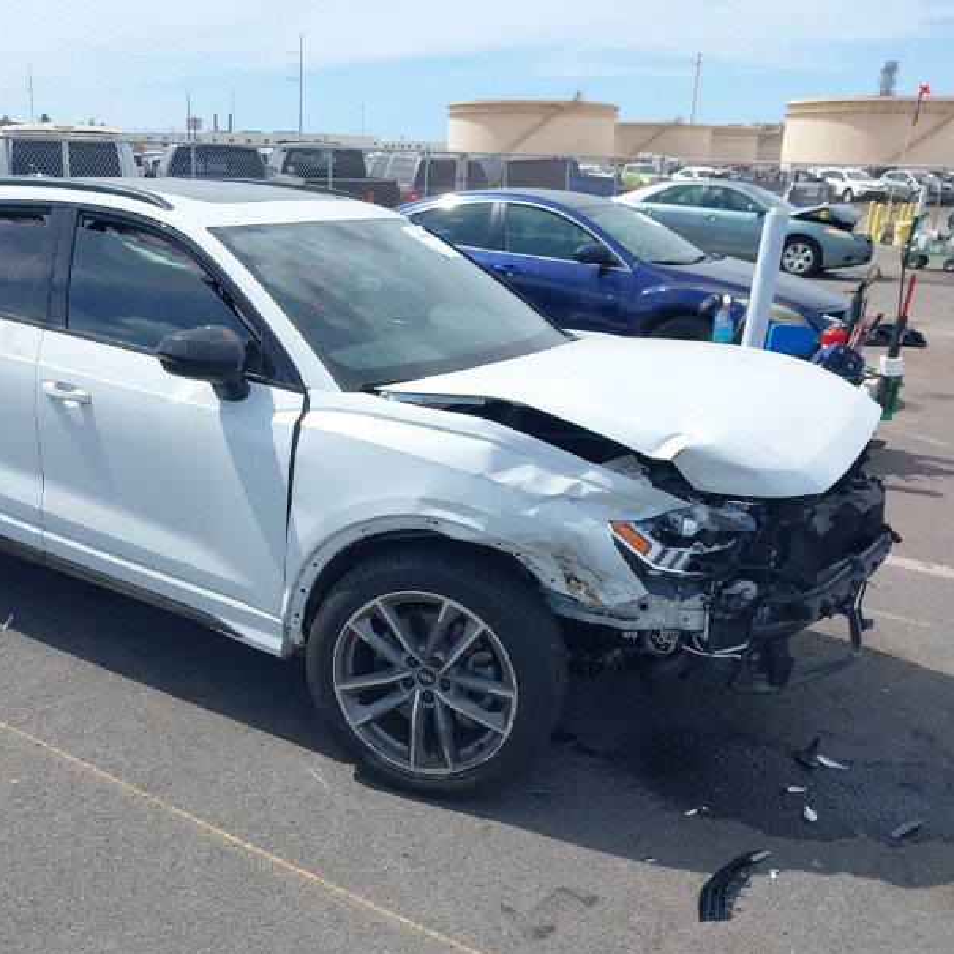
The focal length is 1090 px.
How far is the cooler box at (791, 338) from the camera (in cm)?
634.8
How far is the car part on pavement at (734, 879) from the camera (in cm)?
315.1
